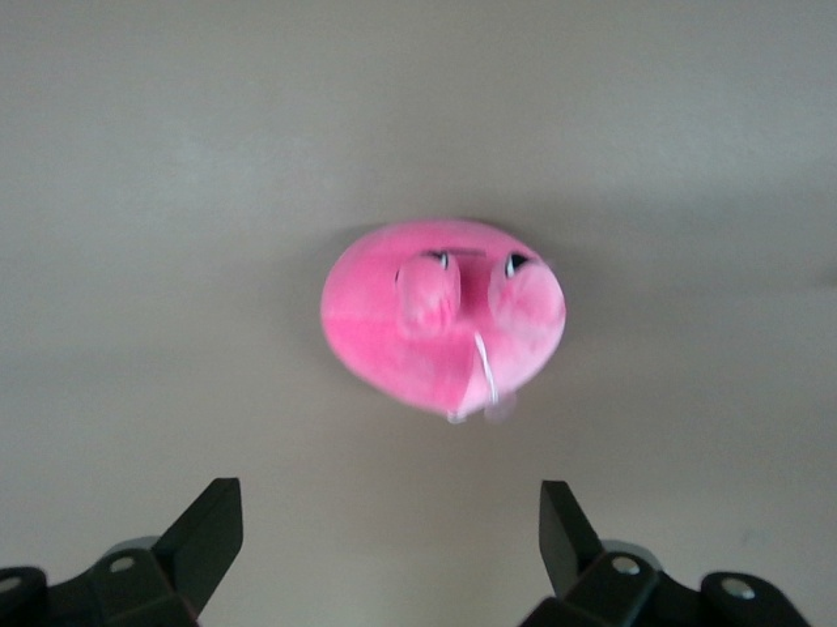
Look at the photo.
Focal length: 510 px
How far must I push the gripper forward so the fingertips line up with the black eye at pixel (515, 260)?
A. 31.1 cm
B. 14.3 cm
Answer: B.
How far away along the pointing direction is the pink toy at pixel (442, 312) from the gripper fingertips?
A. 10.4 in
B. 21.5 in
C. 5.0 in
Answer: C.
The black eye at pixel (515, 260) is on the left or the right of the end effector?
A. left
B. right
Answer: B.
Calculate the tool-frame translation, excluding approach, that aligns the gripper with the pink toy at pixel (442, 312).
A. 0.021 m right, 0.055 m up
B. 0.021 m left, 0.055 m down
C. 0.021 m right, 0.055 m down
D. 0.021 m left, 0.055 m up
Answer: A.
